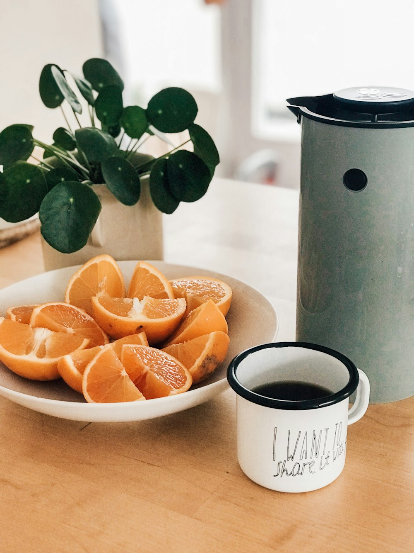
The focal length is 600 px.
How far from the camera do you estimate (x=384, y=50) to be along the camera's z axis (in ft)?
9.06

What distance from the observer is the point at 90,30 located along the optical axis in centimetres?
166

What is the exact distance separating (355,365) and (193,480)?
188mm

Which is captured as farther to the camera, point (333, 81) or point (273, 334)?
point (333, 81)

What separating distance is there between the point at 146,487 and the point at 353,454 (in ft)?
0.69

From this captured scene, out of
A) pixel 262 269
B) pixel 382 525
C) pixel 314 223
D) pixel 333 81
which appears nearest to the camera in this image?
pixel 382 525

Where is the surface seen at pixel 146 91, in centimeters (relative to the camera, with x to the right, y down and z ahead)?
(-31, -95, 308)

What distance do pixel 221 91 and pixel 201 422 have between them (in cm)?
285

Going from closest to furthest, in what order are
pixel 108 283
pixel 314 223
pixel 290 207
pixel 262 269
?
1. pixel 314 223
2. pixel 108 283
3. pixel 262 269
4. pixel 290 207

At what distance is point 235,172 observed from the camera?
3.40 meters

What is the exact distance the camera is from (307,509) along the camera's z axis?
54 centimetres

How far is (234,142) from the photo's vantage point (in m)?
3.42

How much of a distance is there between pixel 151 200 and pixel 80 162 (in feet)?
0.38

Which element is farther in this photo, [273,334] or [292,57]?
[292,57]

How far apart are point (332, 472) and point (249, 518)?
87 mm

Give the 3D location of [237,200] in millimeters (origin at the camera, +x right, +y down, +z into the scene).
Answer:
(69, -175, 1381)

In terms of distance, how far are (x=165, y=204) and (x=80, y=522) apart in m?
0.45

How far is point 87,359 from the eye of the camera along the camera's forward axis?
0.63m

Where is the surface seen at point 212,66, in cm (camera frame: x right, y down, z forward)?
(3, -115, 331)

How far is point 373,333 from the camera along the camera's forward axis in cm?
64

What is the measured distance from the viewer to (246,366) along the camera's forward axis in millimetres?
571

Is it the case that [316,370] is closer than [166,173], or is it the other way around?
[316,370]

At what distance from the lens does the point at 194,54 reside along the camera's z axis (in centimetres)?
330
